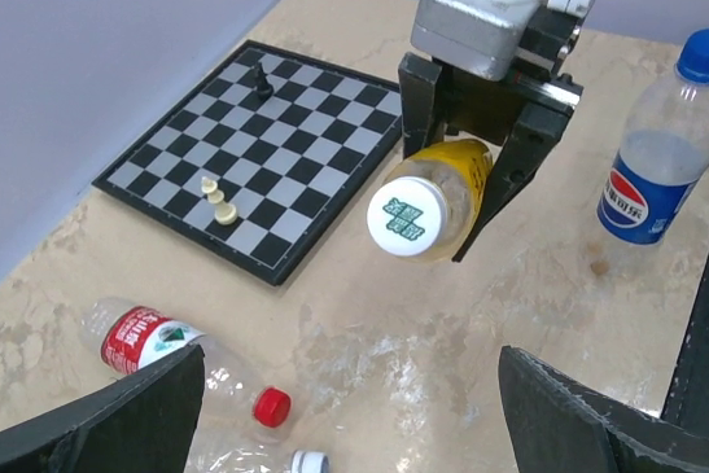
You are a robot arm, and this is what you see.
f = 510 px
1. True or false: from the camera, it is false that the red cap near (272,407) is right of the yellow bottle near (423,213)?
True
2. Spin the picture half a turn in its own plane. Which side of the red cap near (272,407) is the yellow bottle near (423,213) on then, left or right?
Left
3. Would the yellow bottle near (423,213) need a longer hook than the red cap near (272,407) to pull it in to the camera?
No
